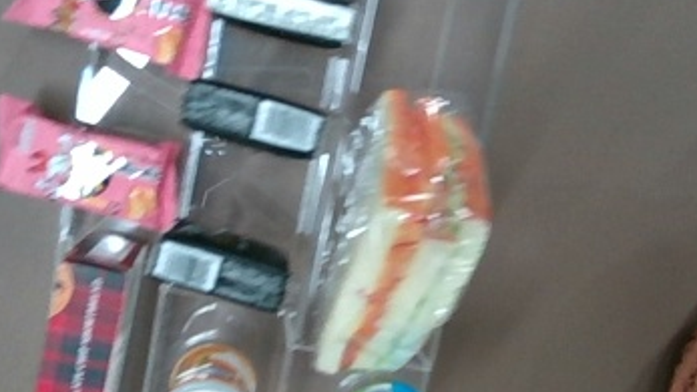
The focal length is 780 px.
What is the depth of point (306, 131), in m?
0.403
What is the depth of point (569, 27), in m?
0.547
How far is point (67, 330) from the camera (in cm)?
44.5
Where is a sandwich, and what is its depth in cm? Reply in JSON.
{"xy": [398, 232], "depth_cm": 30.9}
